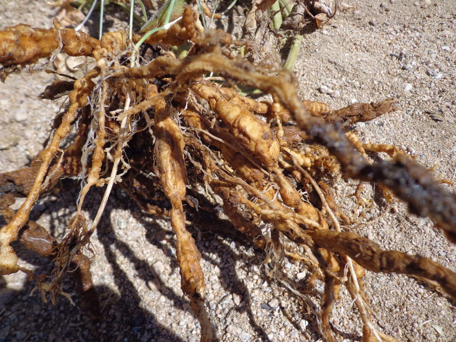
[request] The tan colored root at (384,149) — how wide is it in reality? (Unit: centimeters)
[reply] Roughly 0.5cm
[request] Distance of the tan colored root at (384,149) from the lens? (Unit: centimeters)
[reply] Roughly 17.8cm
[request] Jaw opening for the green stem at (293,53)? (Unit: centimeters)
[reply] Roughly 0.7cm
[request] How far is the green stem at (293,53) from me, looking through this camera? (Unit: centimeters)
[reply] Roughly 21.7cm
